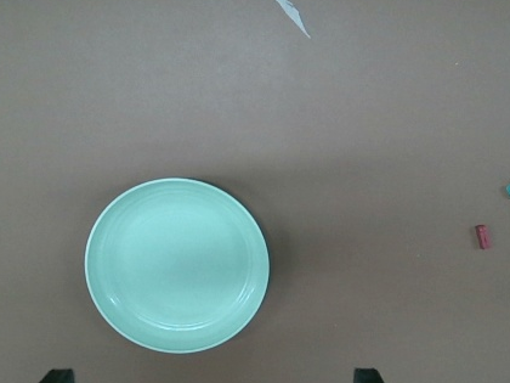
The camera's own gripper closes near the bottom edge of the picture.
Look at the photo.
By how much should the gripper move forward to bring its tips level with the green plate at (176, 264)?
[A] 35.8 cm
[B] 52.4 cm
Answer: [A] 35.8 cm
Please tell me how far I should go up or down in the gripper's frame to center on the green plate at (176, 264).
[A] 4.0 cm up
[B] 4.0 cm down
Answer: [B] 4.0 cm down
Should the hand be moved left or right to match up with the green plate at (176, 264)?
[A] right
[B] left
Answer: [B] left
